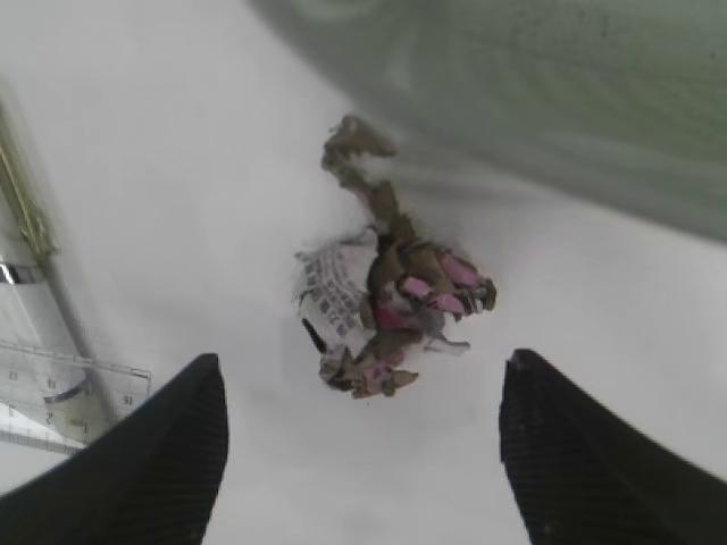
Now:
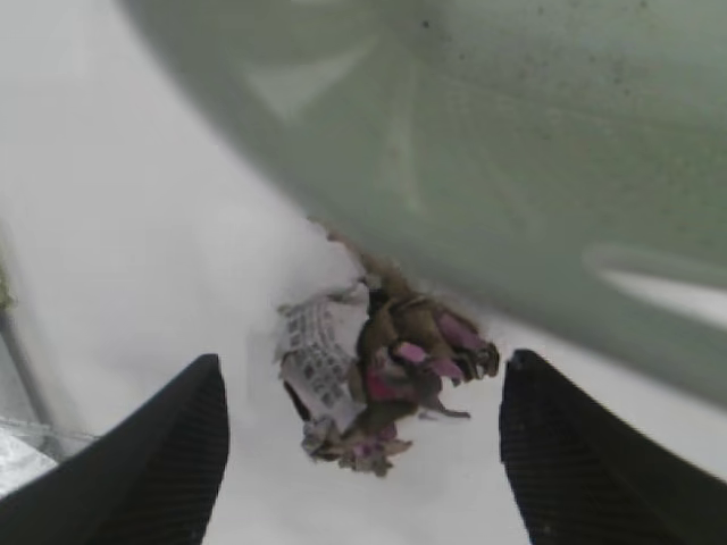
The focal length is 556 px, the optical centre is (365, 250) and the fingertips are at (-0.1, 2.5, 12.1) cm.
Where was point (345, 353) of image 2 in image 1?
[357, 289]
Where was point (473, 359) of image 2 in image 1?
[472, 294]
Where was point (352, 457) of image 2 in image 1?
[364, 379]
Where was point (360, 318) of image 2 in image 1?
[370, 256]
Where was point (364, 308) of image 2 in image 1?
[373, 247]
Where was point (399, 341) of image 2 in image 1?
[405, 276]
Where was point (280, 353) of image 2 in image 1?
[298, 293]
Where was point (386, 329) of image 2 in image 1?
[394, 266]
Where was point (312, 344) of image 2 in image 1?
[327, 283]
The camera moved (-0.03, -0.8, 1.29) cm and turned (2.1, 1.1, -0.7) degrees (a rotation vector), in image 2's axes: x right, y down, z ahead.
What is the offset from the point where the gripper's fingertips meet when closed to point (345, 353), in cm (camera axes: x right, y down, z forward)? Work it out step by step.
In image 1: (357, 289)
Lens distortion: small
Corrected for the turn = (357, 289) rotated by (-2.1, -1.1, 0.7) degrees = (346, 309)
Disparity in y = 309 - 353 = -44 px
Pixels from centre = 309 - 250 = 59 px
Depth = (focal length * move down - pixels from centre * move ahead) / disparity = (556 * (-0.8) - 59 * 1.29) / (-44) = (-444.8 - 76.11) / (-44) = -520.91 / (-44) = 11.8 cm
Right of the camera = (x - centre x) * depth / focal length = (345 - 365) * 11.8 / 556 = -0.4 cm
Down from the camera = (y - centre y) * depth / focal length = (353 - 250) * 11.8 / 556 = 2.2 cm
Offset = (right, down, depth) - fingertips = (-0.4, 2.2, 11.8) - (-0.1, 2.5, 12.1) = (-0.3, -0.3, -0.3) cm
Between the fingers? yes
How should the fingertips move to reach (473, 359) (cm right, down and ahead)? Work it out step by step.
In image 1: (472, 294)
Lens distortion: small
Corrected for the turn = (472, 294) rotated by (-2.1, -1.1, 0.7) degrees = (461, 316)
Disparity in y = 316 - 359 = -43 px
Pixels from centre = 316 - 250 = 66 px
Depth = (focal length * move down - pixels from centre * move ahead) / disparity = (556 * (-0.8) - 66 * 1.29) / (-43) = (-444.8 - 85.14) / (-43) = -529.94 / (-43) = 12.3 cm
Right of the camera = (x - centre x) * depth / focal length = (473 - 365) * 12.3 / 556 = 2.4 cm
Down from the camera = (y - centre y) * depth / focal length = (359 - 250) * 12.3 / 556 = 2.4 cm
Offset = (right, down, depth) - fingertips = (2.4, 2.4, 12.3) - (-0.1, 2.5, 12.1) = (2.5, -0.1, 0.2) cm
Between the fingers? maybe
